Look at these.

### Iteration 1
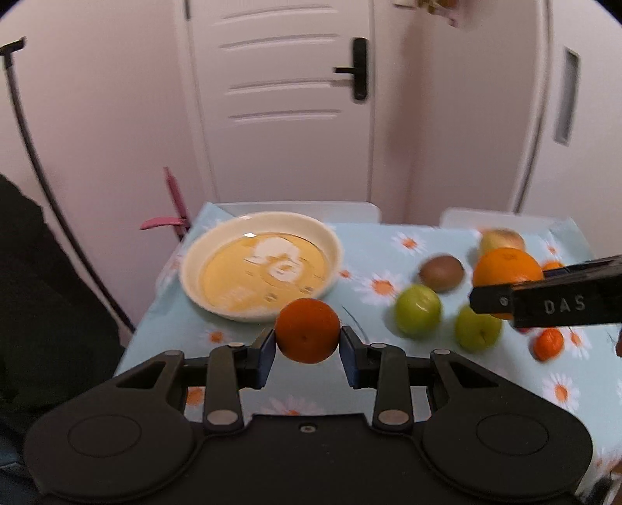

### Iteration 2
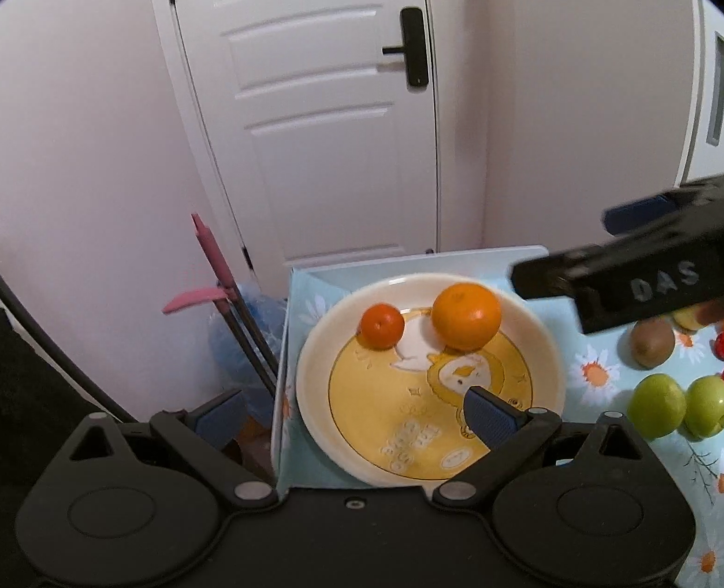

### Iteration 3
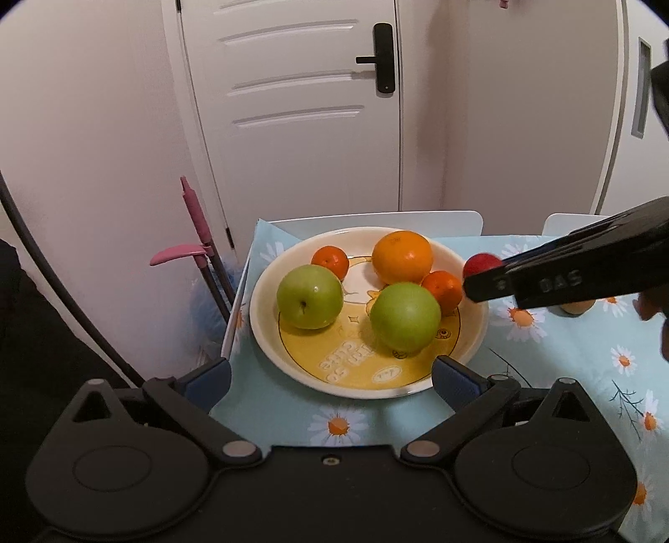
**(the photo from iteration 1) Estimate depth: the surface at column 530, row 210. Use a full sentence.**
Seen from the camera, the surface at column 530, row 210 lies at a depth of 45 cm.

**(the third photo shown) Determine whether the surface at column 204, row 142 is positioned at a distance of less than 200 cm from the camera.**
yes

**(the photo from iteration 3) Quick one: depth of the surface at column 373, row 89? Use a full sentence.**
The camera sees the surface at column 373, row 89 at a depth of 94 cm.

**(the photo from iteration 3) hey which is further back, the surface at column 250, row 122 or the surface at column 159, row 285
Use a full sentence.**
Comparing how far the surface at column 250, row 122 and the surface at column 159, row 285 are from the camera, the farther is the surface at column 250, row 122.

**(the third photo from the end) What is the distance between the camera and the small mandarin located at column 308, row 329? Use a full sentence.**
The distance from the camera to the small mandarin located at column 308, row 329 is 14 cm.

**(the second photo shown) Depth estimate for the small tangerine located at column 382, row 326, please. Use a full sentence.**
Relative to the camera, the small tangerine located at column 382, row 326 sits at a depth of 27 cm.

